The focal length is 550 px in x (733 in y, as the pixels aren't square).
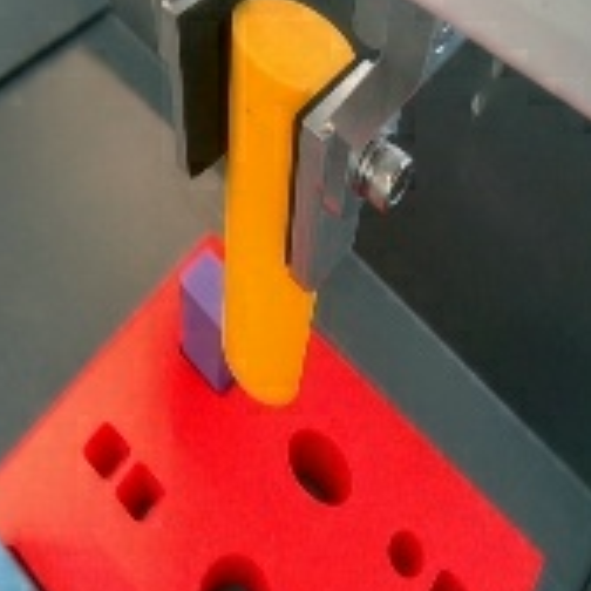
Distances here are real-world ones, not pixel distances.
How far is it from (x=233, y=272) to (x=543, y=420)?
277mm

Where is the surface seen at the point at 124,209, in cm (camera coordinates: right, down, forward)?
(-12.9, -4.9, 40.4)

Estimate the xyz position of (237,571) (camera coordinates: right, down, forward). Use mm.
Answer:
(-31, 109, 285)

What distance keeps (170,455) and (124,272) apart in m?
0.136

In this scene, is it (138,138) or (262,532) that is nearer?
(262,532)

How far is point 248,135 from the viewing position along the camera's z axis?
136 mm

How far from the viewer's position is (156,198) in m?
0.412

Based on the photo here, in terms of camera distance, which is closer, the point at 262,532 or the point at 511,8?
the point at 511,8

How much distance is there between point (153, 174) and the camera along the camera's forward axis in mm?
422

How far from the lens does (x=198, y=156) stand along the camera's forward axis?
0.490 feet

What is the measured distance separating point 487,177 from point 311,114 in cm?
25.3

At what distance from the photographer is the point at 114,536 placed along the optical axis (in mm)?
260

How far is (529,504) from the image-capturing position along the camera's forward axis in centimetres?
35.6

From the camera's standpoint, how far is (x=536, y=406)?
0.371m

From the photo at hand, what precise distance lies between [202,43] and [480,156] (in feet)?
0.812

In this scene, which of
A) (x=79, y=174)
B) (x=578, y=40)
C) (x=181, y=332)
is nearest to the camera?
(x=578, y=40)

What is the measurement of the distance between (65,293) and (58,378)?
49 millimetres

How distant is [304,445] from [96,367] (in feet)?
0.394

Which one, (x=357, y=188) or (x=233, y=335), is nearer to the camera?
(x=357, y=188)

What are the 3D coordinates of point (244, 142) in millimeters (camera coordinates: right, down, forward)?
(-13, -29, 139)

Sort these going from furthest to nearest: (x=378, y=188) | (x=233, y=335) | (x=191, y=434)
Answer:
(x=191, y=434)
(x=233, y=335)
(x=378, y=188)

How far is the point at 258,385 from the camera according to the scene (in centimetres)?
19.3

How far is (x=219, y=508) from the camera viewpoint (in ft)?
0.901
